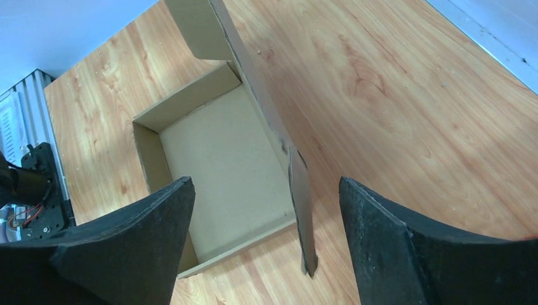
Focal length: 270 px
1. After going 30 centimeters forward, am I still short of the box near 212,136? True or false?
false
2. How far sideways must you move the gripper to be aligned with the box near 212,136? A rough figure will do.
left: 3 inches
